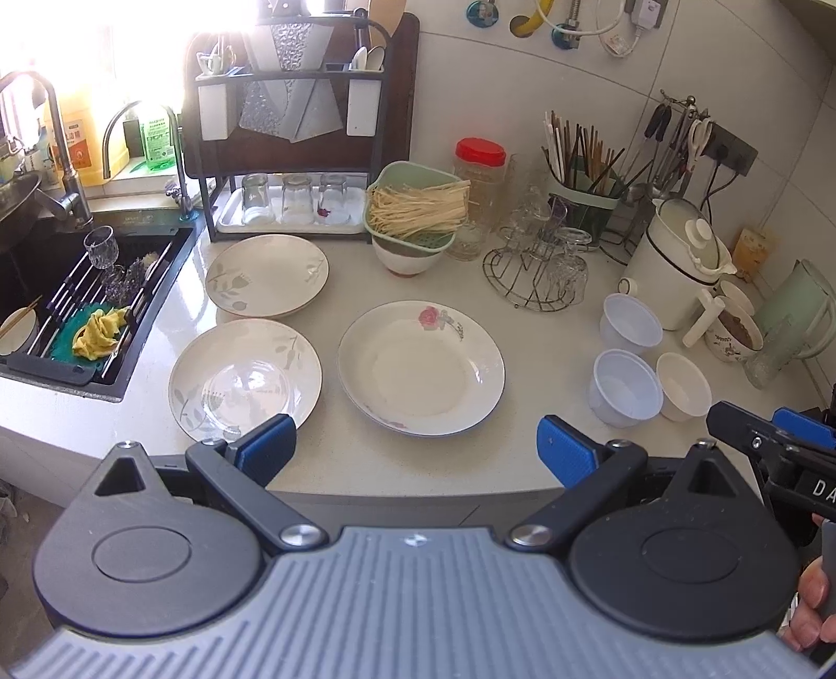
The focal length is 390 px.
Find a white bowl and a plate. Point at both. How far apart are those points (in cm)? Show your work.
White bowl: at (625, 390), depth ≈ 51.6 cm
Plate: at (422, 369), depth ≈ 49.2 cm
Offset across the image ≈ 30.4 cm
Depth offset = 51.6 − 49.2 = 2.4 cm
Total distance = √(offset across the image² + depth offset²) = √(30.4² + 2.4²) = 30.5 cm
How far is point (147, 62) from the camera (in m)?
0.551
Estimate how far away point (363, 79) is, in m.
0.450
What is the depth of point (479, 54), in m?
0.556
